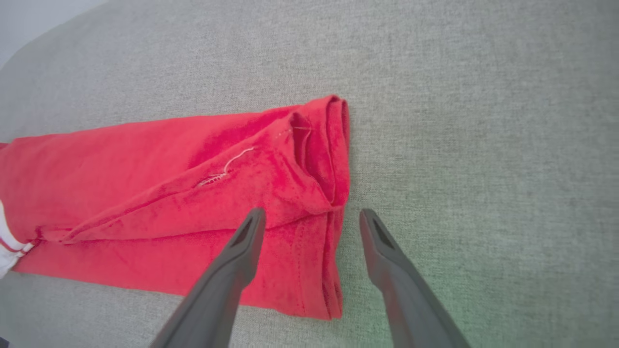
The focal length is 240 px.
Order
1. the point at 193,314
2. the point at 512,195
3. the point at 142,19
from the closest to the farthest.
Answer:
the point at 193,314 → the point at 512,195 → the point at 142,19

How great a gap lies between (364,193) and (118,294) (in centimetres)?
19.0

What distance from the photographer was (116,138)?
7.26 inches

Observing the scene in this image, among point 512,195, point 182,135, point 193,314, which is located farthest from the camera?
point 182,135

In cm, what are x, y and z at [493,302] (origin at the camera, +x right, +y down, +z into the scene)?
(8.3, 5.0, 10.5)

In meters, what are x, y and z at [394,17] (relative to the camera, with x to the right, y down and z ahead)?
(0.057, -0.117, 0.157)

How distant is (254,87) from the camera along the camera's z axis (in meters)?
0.172

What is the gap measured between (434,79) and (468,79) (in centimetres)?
1.8

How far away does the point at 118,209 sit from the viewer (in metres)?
0.158

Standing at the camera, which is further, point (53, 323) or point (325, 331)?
point (53, 323)

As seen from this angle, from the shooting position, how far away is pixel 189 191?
0.145 metres

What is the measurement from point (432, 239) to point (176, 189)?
149 mm

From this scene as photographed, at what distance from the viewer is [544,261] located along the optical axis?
0.103 meters

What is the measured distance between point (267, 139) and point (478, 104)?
11.6 centimetres

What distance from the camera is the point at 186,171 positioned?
0.145m

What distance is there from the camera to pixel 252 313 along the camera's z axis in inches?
5.36

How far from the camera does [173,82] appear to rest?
0.661ft

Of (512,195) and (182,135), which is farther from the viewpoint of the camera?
(182,135)

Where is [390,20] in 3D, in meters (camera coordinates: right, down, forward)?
(0.054, -0.115, 0.157)

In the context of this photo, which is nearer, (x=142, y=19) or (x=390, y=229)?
(x=390, y=229)

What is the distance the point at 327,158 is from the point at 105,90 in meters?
0.258

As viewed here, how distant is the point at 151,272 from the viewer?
156 millimetres

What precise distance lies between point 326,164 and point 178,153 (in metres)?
0.103
